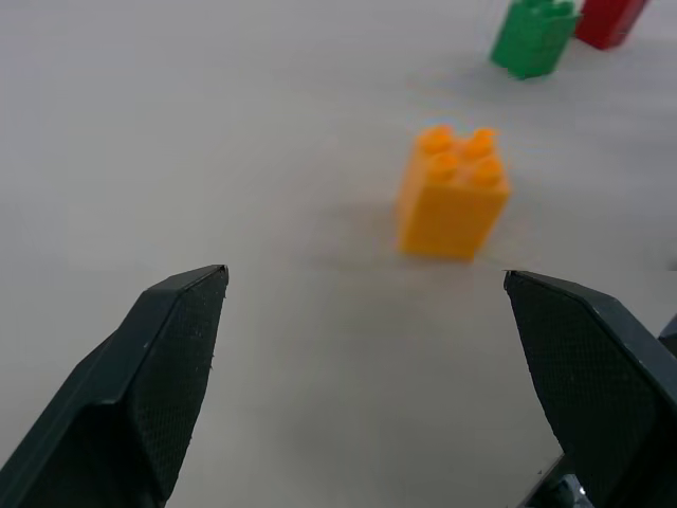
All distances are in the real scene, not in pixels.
Tell me how far it is between point (x=147, y=336) and point (x=535, y=78). Estimated: 27.5 cm.
From this vantage point, how far off is point (x=483, y=265)? That's 15.6 cm.
Tell me the distance between point (x=179, y=282) and point (x=409, y=236). About 9.8 cm apart.
Which object lies further away from the lens, point (x=623, y=38) or point (x=179, y=282)? Point (x=623, y=38) is further.
